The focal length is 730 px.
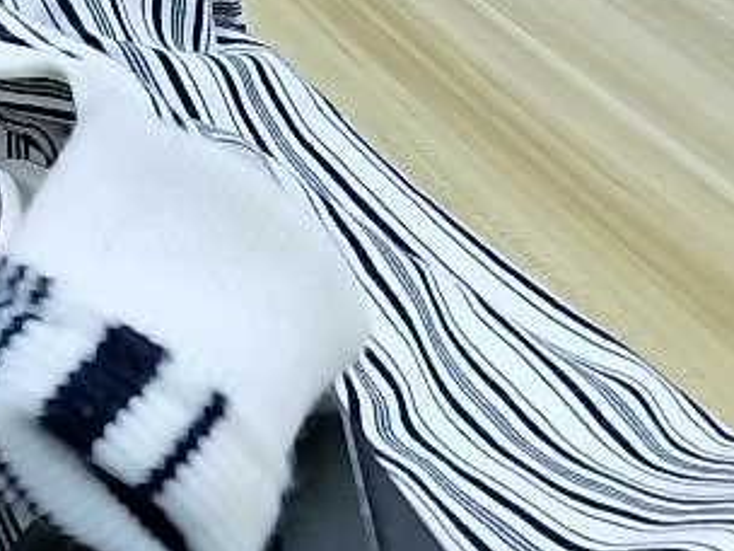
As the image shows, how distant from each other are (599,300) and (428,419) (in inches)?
4.42

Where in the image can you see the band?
(167, 293)

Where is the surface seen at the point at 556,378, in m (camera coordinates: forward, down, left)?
(0.216, 0.029, -0.052)

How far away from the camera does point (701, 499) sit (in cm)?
19.1

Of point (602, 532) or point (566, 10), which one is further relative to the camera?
point (566, 10)

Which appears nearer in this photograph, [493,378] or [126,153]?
[126,153]

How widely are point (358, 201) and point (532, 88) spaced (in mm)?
187

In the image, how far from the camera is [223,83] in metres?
0.27

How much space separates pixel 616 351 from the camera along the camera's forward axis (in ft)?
0.79

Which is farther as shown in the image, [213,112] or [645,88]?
[645,88]

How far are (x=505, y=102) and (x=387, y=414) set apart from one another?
0.779ft

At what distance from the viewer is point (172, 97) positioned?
0.25 meters

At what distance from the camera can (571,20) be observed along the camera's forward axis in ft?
1.70

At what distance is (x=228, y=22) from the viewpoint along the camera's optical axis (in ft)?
1.00

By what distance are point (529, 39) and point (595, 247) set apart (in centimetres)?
20.3

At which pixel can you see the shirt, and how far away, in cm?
(554, 436), 19.8 cm

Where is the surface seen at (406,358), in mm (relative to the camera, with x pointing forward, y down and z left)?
(200, 23, -10)

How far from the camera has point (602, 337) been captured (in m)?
0.25

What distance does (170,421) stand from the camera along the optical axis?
0.182 ft
